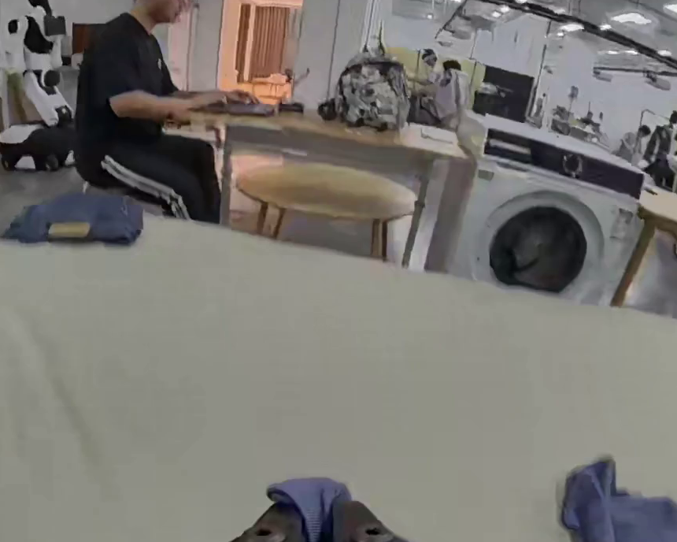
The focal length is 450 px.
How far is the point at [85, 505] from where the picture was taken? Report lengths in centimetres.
roughly 33 cm
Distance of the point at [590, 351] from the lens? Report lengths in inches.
roughly 29 in
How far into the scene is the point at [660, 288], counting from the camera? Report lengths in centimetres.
roughly 315 cm
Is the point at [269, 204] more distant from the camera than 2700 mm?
no
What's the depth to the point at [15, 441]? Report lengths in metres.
roughly 0.36 m
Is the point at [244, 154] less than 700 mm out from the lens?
no
